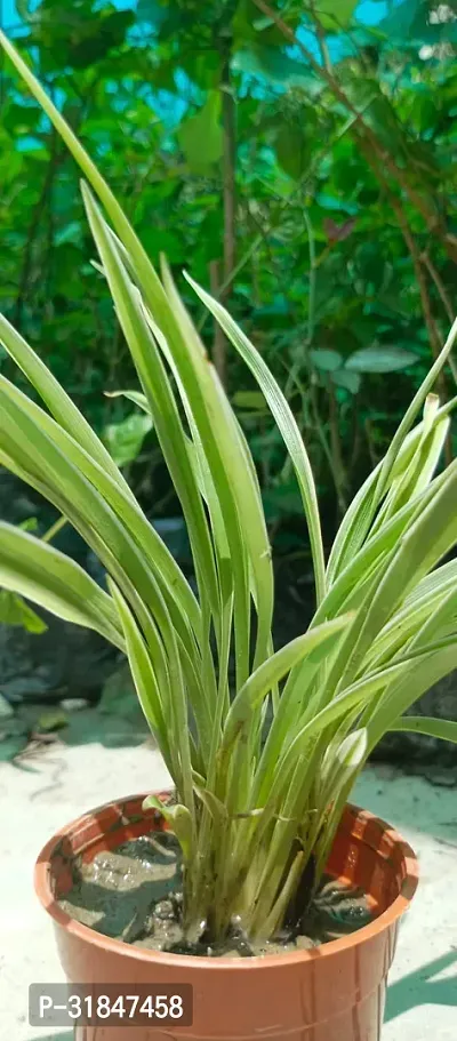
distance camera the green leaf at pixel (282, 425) About 428 mm.
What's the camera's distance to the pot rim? About 336 mm.
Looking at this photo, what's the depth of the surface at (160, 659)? About 362 mm.
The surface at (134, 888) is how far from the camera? About 410 mm.
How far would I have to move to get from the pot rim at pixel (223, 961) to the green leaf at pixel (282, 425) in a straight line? About 191 mm.
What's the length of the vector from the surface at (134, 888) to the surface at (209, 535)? About 134 mm.
